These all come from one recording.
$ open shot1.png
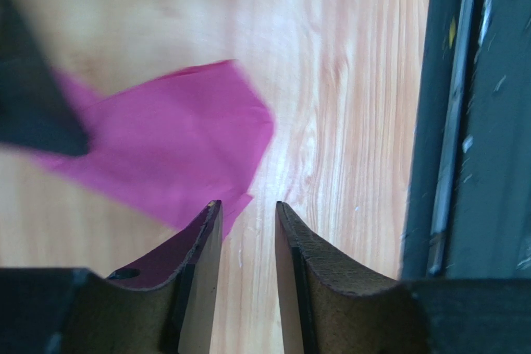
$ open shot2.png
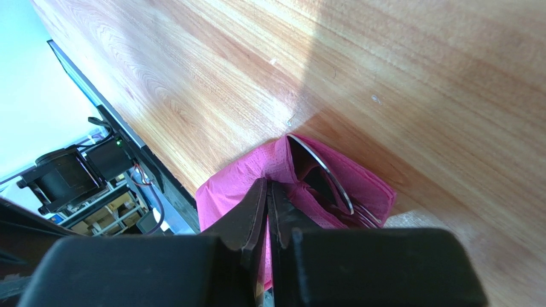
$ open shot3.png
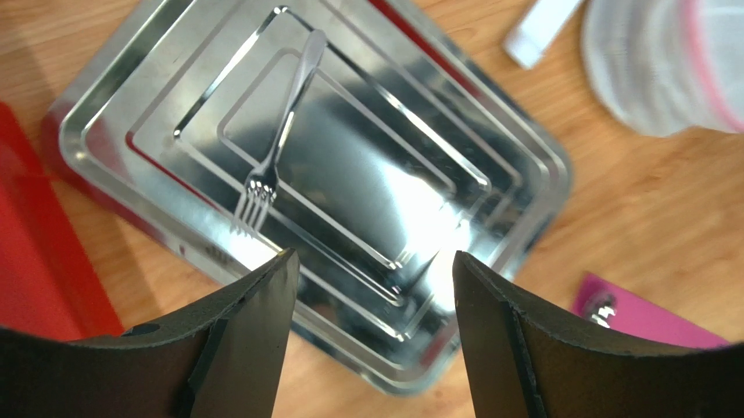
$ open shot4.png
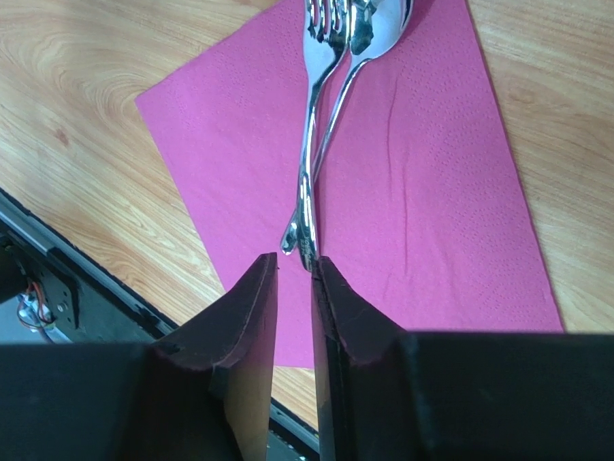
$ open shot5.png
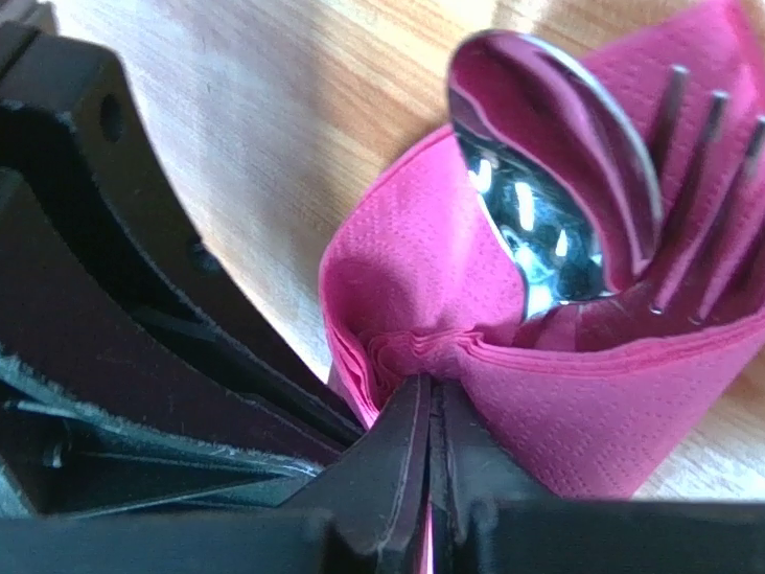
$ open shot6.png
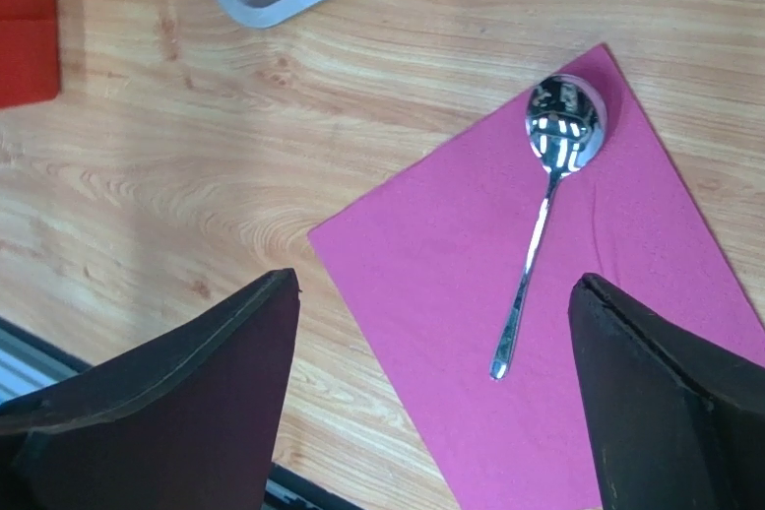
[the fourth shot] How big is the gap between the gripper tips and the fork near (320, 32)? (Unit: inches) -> Distance is 4.0 inches.
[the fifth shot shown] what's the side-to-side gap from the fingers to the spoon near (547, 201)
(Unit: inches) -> 0.7 inches right, more or less.
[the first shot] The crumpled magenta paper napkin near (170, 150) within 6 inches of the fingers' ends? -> Yep
